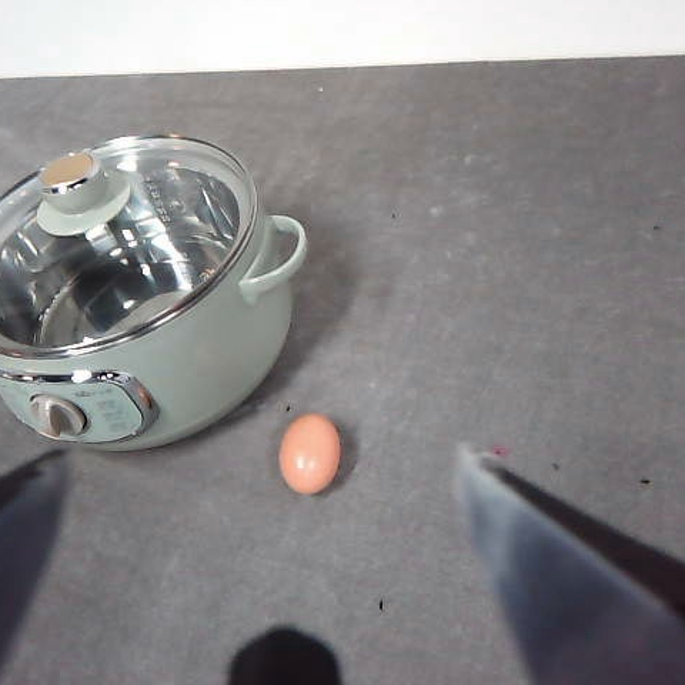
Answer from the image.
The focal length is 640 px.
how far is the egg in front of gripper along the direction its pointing ~0.279 meters
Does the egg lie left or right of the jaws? Right
